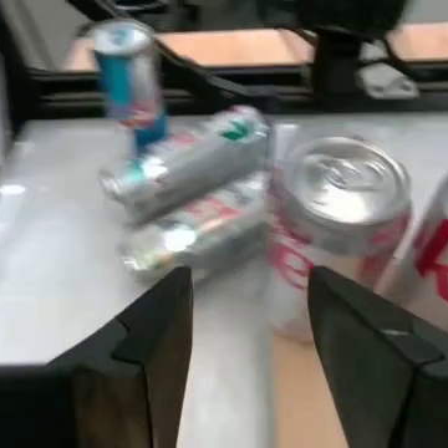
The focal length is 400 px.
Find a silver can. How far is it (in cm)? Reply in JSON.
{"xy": [340, 200], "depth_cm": 17.1}
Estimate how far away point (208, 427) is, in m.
0.271
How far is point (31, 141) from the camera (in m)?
0.462
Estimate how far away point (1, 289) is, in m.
0.347
